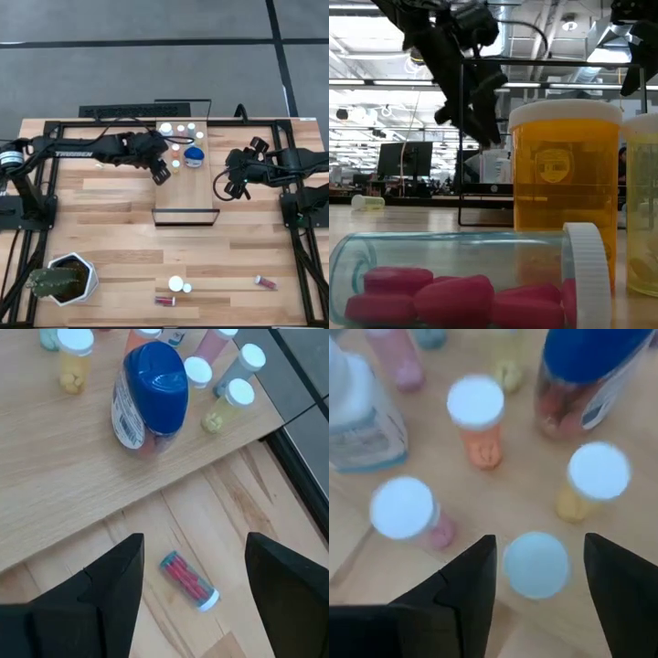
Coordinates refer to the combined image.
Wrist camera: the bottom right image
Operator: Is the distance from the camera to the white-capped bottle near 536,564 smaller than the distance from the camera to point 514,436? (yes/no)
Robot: yes
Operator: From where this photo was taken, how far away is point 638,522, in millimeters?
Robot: about 176 millimeters
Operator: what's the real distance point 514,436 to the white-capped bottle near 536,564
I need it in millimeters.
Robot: about 106 millimeters
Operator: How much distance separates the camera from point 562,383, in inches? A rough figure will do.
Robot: about 5 inches
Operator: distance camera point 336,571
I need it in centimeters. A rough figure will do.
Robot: about 22 centimeters
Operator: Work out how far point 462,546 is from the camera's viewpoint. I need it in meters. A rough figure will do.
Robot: about 0.18 meters
